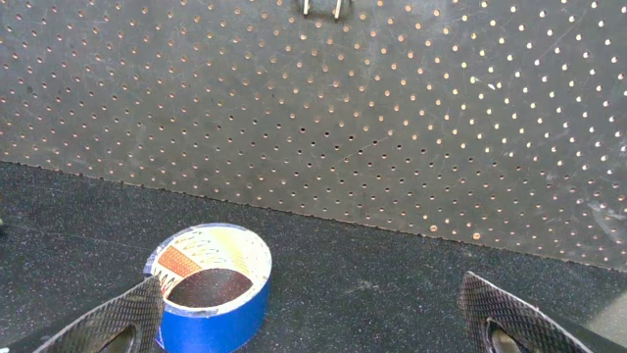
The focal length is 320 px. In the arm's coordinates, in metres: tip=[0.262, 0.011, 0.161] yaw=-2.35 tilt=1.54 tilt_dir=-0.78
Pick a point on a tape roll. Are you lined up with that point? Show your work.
Tape roll: pixel (210, 264)
Going straight down, the gripper lands: below the picture
Error right in the picture ≈ -0.073 m
Error up in the picture ≈ 0.136 m
Picture right, in the arm's axes = (cos(yaw), sin(yaw)) = (cos(-2.35), sin(-2.35)) = (-0.703, -0.711)
Picture up, in the arm's axes = (-sin(yaw), cos(yaw)) = (0.711, -0.703)
Move = error right · picture right + error up · picture up = -0.073 · (-0.703, -0.711) + 0.136 · (0.711, -0.703) = (0.148, -0.044) m
Target = tip + move = (0.262, 0.011) + (0.148, -0.044) = (0.410, -0.033) m
Distance to move = √(0.148² + (-0.044)²) = 0.154 m
Lined up (within 0.02 m)? 0.154 ≥ 0.02, so no
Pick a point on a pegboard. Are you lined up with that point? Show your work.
Pegboard: pixel (412, 117)
Going straight down, the gripper lands: below the picture
Error right in the picture ≈ 0.098 m
Error up in the picture ≈ 0.237 m
Picture right, in the arm's axes = (cos(yaw), sin(yaw)) = (cos(-2.35), sin(-2.35)) = (-0.703, -0.711)
Picture up, in the arm's axes = (-sin(yaw), cos(yaw)) = (0.711, -0.703)
Move = error right · picture right + error up · picture up = 0.098 · (-0.703, -0.711) + 0.237 · (0.711, -0.703) = (0.100, -0.236) m
Target = tip + move = (0.262, 0.011) + (0.100, -0.236) = (0.362, -0.225) m
Distance to move = √(0.100² + (-0.236)²) = 0.256 m
Lined up (within 0.02 m)? 0.256 ≥ 0.02, so no
